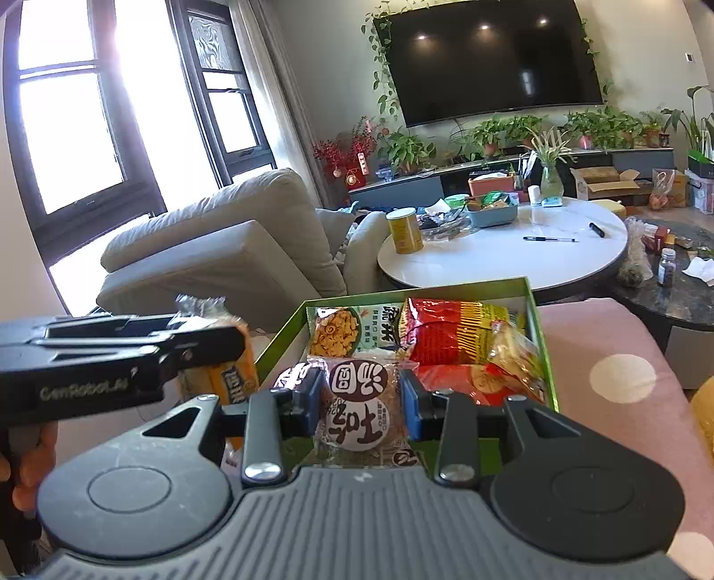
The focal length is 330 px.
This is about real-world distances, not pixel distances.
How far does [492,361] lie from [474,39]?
2460 mm

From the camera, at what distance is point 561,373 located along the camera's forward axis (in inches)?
10.64

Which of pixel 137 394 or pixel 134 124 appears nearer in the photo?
pixel 137 394

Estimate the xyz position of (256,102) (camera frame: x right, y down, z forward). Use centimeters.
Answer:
(-71.7, -133.7, 193.0)

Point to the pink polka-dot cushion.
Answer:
(624,356)

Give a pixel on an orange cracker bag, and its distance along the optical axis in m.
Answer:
(336, 333), 0.369 m

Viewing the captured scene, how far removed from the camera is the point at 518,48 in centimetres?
164.7

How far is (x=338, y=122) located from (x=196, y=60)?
3.871ft

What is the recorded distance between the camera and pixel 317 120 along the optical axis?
7.498 ft

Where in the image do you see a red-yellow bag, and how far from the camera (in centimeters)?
(450,334), 30.2 centimeters

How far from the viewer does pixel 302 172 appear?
2.178m

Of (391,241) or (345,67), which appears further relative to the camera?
(345,67)

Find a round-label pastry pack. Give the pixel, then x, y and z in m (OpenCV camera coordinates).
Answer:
(357,401), at (-0.001, 0.040, 0.120)

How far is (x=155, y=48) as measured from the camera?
3.845 ft

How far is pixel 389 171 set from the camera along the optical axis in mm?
2242

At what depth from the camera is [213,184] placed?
1.719m

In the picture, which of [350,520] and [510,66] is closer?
[350,520]

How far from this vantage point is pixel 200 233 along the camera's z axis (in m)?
0.574

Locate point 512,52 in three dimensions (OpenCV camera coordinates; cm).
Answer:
(106.3, -171.0, 168.1)

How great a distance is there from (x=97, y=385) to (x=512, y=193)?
3.974ft

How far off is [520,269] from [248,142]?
203.9 centimetres
